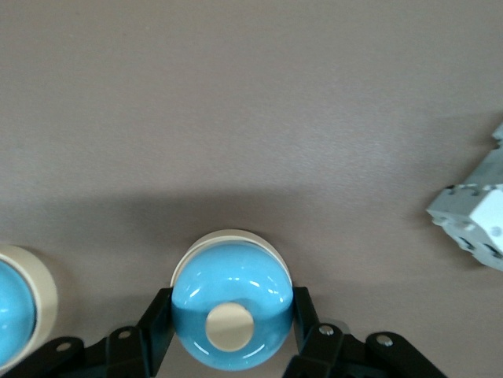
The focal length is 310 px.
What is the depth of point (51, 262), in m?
0.164
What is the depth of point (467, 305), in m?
0.158
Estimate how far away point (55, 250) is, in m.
0.164
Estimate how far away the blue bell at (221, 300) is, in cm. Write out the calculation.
Real size ≈ 5.1 cm
Edges: (172, 300), (291, 300)
Size in pixels = 291 - 172 = 119 px
Depth = focal length · real size / size in pixels = 310 · 5.1 / 119 = 13.3 cm
